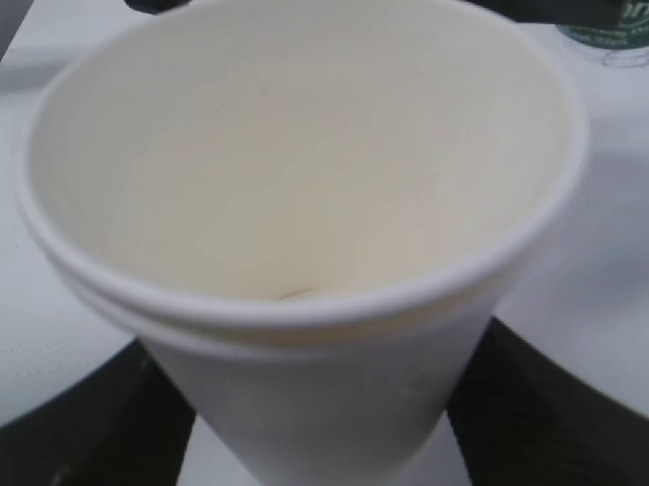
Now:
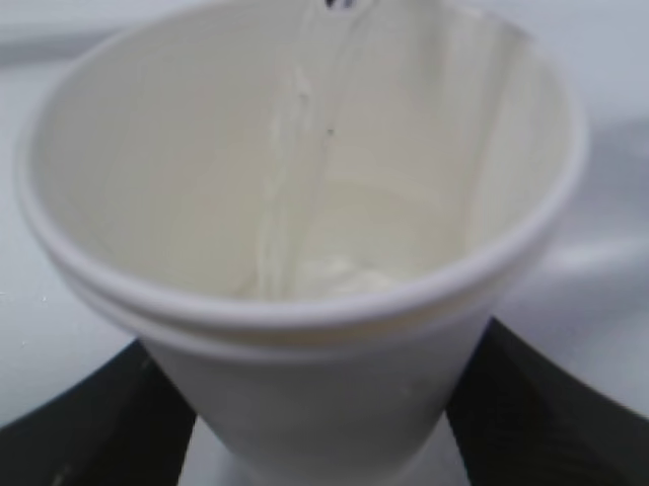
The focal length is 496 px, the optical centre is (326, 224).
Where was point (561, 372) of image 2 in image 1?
on the gripper
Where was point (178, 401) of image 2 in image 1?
on the gripper
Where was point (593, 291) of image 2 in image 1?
[575, 278]
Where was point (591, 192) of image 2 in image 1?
[576, 194]
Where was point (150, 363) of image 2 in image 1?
on the gripper
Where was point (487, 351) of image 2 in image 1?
on the gripper
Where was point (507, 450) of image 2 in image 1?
on the gripper
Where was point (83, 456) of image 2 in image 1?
on the gripper
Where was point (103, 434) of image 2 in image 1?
on the gripper
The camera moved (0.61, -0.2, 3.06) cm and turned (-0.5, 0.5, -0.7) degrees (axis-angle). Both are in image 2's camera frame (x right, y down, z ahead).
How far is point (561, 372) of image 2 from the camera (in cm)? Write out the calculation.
In image 1: it moves with the camera, so can't triangulate
Depth: about 8.6 cm
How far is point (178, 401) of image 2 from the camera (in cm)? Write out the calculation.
In image 1: it moves with the camera, so can't triangulate
Depth: about 9.9 cm
